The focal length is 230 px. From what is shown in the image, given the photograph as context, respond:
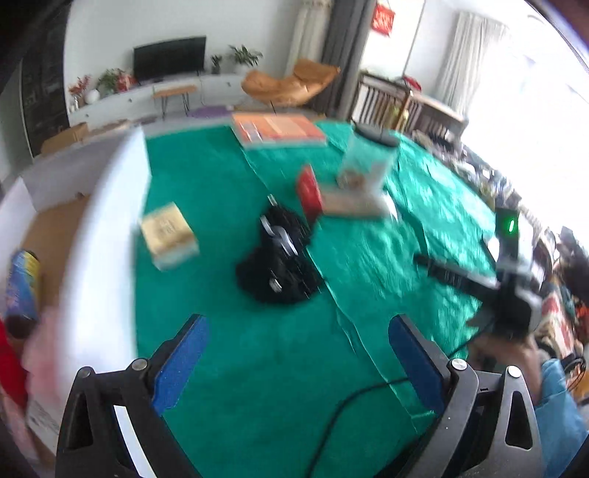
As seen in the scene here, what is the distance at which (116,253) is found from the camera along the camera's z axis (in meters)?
0.172

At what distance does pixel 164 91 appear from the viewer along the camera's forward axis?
1.667 metres

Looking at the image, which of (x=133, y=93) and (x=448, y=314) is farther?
(x=133, y=93)

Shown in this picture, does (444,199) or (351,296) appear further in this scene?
(444,199)

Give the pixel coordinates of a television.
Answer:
(169, 57)

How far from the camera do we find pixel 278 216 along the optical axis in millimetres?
257

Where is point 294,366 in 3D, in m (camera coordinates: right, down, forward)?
(-0.003, 0.107, 0.192)

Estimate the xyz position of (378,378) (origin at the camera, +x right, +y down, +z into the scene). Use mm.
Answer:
(83, 129, 194)

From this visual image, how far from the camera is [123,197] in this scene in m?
0.199

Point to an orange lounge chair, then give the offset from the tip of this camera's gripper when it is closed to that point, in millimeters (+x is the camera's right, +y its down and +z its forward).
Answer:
(290, 83), offset (-57, -1457, 1395)

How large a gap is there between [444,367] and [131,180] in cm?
35.0

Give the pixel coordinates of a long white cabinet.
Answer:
(147, 93)

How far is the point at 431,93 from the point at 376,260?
362.3 cm

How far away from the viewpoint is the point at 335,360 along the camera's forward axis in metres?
0.202

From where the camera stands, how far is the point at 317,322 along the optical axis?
0.740 feet

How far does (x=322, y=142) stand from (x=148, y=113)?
8.310 feet

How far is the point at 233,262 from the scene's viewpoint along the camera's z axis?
25.4 cm

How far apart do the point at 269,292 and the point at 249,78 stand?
2.232 m

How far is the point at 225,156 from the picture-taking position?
406 millimetres

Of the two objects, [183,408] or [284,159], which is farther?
[284,159]
